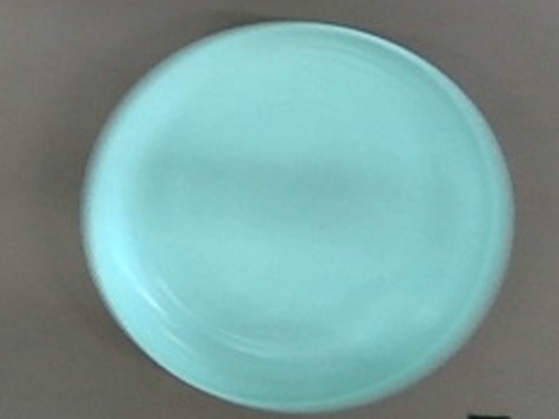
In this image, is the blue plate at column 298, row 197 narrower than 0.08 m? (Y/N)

N

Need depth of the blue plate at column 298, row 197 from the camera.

Looks like 459 mm.

